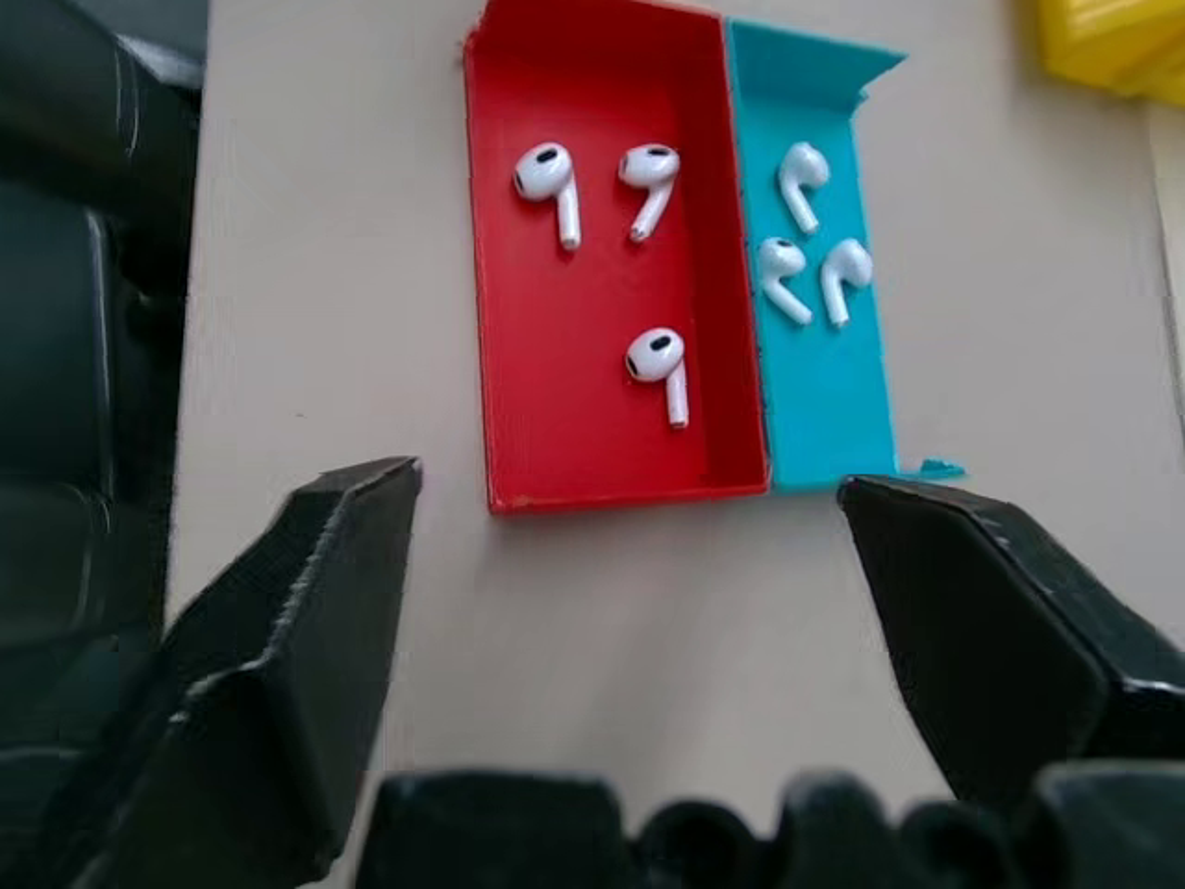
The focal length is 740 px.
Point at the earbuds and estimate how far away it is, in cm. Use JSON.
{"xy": [648, 184], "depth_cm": 23.2}
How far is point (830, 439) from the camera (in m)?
0.247
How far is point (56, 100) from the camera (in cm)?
34.7
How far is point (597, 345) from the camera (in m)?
0.225
